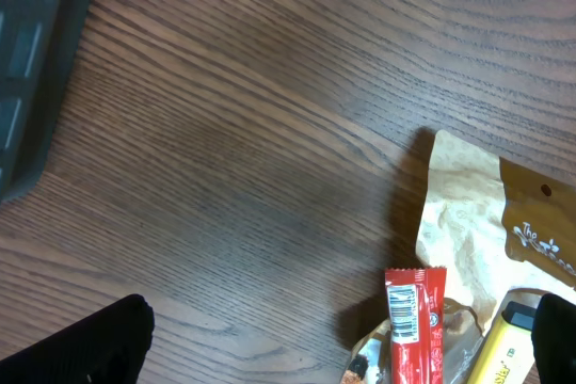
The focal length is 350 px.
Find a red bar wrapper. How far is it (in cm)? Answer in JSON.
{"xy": [415, 286], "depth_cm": 18.9}
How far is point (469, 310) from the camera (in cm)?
19.2
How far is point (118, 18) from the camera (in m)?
0.20
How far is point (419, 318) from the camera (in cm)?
19.1
